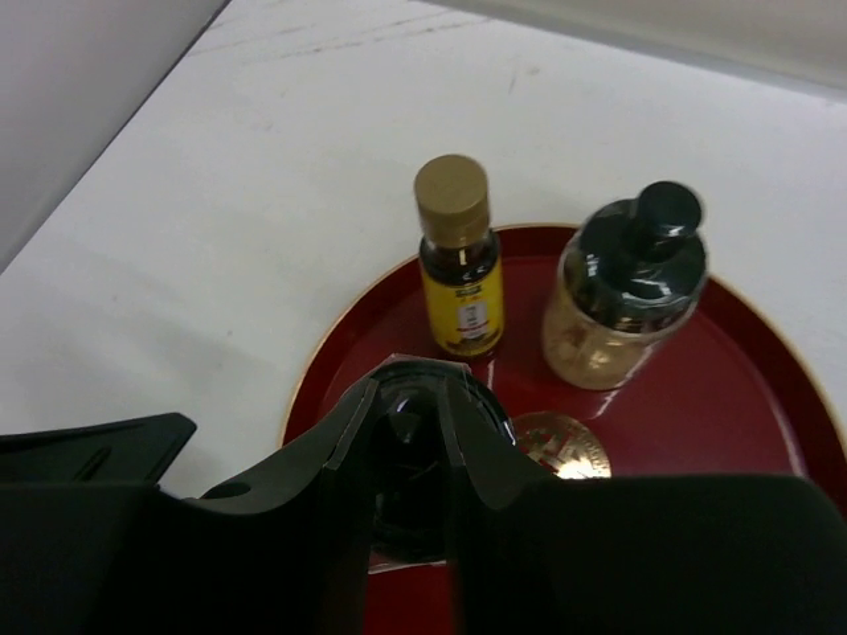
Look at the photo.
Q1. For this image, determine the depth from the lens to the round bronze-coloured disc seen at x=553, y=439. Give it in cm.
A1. 30.0 cm

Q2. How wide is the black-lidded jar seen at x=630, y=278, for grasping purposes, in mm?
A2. 61 mm

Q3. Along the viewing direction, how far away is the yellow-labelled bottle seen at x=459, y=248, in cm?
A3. 21.2 cm

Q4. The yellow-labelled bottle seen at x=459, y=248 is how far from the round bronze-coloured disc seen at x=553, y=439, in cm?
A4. 14.5 cm

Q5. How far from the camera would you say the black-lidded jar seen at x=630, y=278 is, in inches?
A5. 8.4 in

